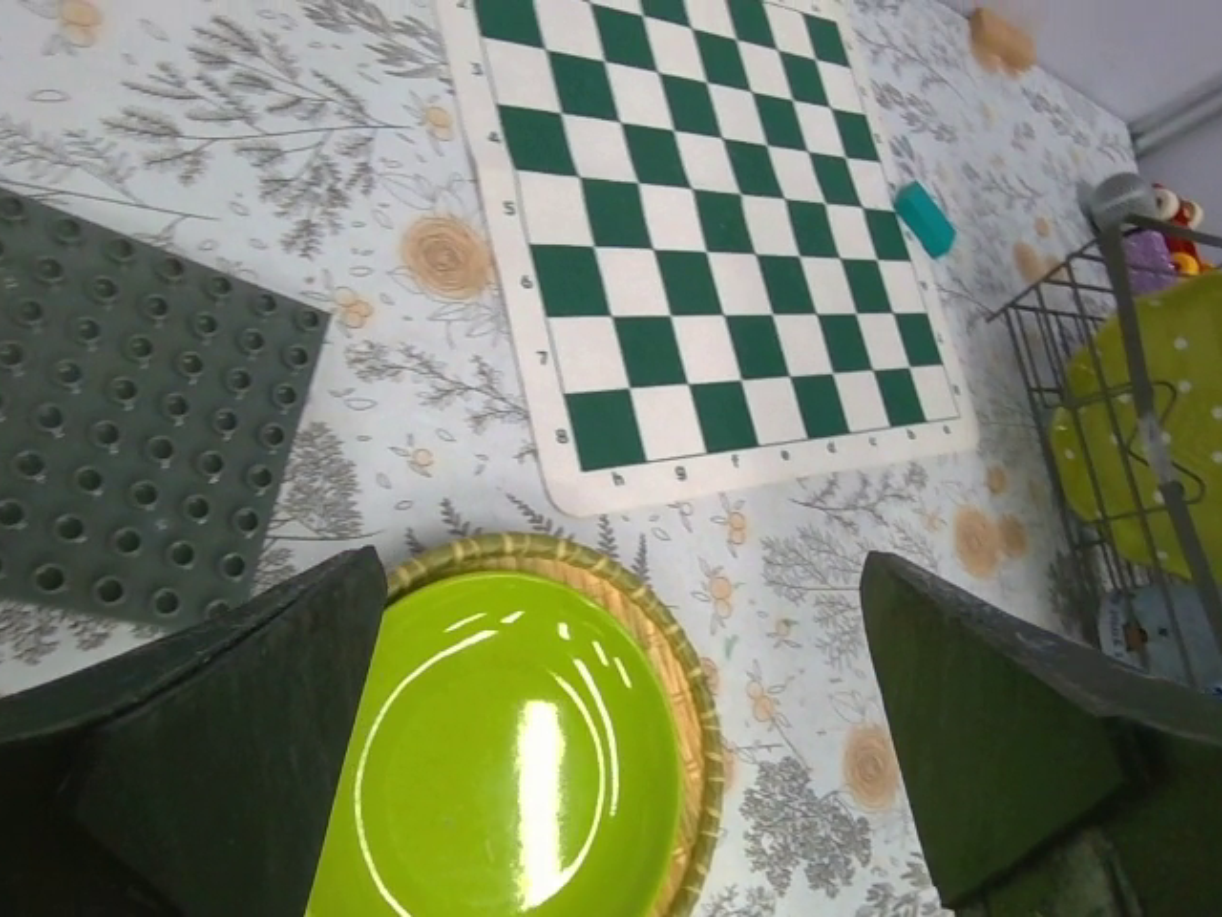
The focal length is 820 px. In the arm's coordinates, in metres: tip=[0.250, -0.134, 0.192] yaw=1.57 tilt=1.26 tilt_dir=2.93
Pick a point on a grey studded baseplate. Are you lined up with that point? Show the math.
Grey studded baseplate: pixel (46, 400)
Going straight down, the gripper lands at: (346, 657)
Error right in the image: about -0.104 m
Error up in the image: about 0.072 m
Image right, in the arm's axes = (cos(yaw), sin(yaw)) = (cos(1.57), sin(1.57)) = (0.001, 1.000)
Image up, in the arm's axes = (-sin(yaw), cos(yaw)) = (-1.000, 0.001)
Move = error right * image right + error up * image up = -0.104 * (0.001, 1.000) + 0.072 * (-1.000, 0.001) = (-0.072, -0.104) m
Target = tip + move = (0.250, -0.134) + (-0.072, -0.104) = (0.178, -0.238) m
Length of the move = sqrt((-0.072)^2 + (-0.104)^2) = 0.126 m
Lined up (within 0.02 m)? 0.126 >= 0.02, so no
